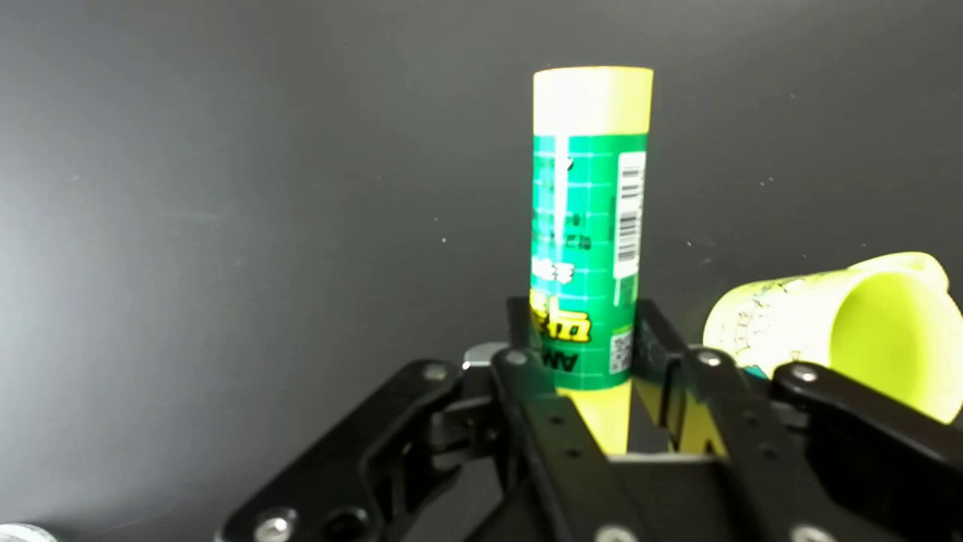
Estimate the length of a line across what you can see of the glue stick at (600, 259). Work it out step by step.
True span: about 3.1 cm
Edge pixels: (530, 258), (639, 260)
Span in the image = sqrt((639 - 530)^2 + (260 - 258)^2) = 109 px
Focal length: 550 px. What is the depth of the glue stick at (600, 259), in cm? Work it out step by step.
Distance = focal length * true span / span in the image = 550 * 3.1 / 109 = 15.6 cm
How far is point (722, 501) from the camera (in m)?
0.087
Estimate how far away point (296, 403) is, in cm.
29.1
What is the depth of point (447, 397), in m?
0.114
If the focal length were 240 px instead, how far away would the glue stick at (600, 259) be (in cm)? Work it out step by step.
Distance = focal length * true span / span in the image = 240 * 3.1 / 109 = 6.8 cm
